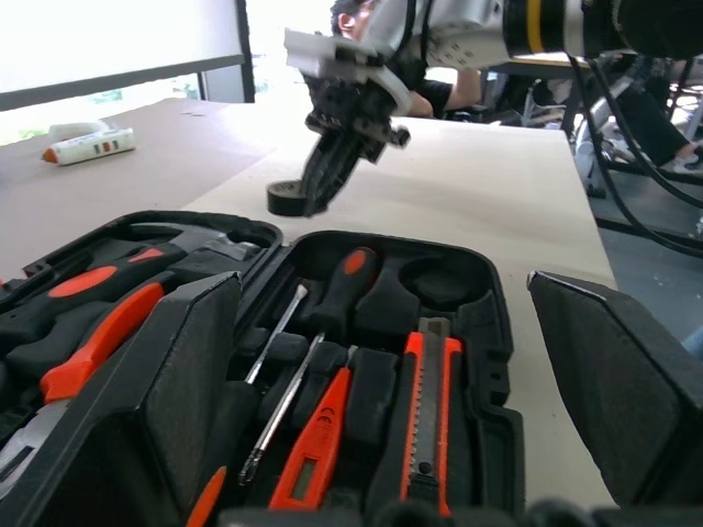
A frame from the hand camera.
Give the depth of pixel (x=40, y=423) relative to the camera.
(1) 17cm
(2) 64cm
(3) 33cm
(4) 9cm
(1)
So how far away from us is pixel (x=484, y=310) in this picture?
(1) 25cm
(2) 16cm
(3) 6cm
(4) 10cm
(1)
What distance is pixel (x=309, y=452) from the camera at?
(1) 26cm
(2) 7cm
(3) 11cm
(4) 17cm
(4)
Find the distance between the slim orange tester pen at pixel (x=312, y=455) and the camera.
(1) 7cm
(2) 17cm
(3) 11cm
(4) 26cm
(2)
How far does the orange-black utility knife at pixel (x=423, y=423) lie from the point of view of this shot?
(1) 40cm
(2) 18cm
(2)
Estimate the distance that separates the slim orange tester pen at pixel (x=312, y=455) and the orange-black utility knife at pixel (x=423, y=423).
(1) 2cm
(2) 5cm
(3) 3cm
(2)
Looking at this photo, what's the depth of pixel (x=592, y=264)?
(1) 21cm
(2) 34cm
(2)
